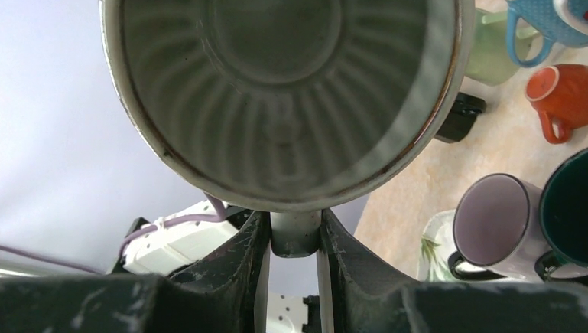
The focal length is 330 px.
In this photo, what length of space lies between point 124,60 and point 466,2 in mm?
96

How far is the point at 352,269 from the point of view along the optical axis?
0.077 m

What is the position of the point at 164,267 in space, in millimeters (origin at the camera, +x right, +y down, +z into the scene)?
(-161, 126, 416)

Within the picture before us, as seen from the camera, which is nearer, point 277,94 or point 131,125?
point 277,94

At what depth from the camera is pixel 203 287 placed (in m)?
0.064

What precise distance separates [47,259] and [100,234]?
0.137 m

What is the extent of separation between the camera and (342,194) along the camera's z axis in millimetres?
110

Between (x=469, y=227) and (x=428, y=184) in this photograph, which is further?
(x=428, y=184)

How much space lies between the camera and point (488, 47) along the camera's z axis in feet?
1.374

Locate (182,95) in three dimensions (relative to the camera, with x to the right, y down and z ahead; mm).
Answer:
(-34, -22, 103)

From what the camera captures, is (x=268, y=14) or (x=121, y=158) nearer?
(x=268, y=14)

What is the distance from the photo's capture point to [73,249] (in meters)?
0.791

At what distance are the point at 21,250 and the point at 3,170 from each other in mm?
192

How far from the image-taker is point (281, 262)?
887mm

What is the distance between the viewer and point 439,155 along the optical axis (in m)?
0.557

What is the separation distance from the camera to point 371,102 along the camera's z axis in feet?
0.373

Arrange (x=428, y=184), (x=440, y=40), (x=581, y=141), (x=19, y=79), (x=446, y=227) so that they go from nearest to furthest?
(x=440, y=40) → (x=581, y=141) → (x=446, y=227) → (x=428, y=184) → (x=19, y=79)

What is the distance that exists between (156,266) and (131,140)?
0.421 m

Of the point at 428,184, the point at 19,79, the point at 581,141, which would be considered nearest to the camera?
the point at 581,141

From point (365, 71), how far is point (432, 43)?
2.3cm

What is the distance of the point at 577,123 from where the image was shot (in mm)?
324

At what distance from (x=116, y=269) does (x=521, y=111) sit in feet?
1.813

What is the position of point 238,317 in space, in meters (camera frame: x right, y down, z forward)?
(-0.011, 0.032, 0.069)
